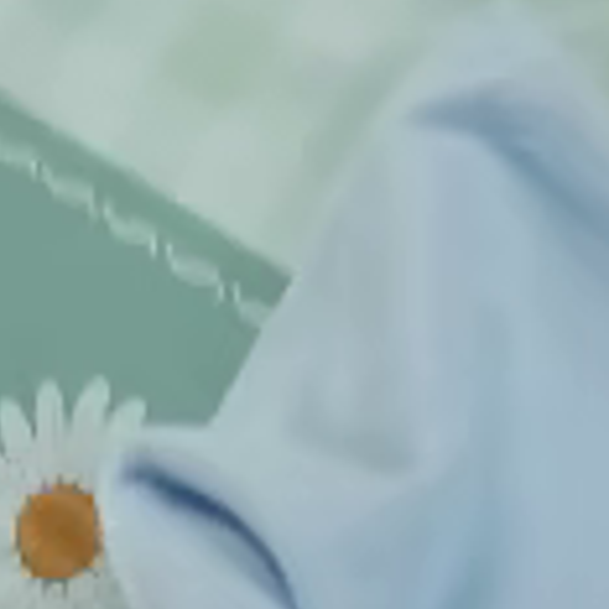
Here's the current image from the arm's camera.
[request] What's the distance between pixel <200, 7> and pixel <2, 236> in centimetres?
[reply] 12.2 centimetres
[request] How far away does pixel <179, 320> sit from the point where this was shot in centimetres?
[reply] 44.9 centimetres
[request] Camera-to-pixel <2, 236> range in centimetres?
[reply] 48.7 centimetres
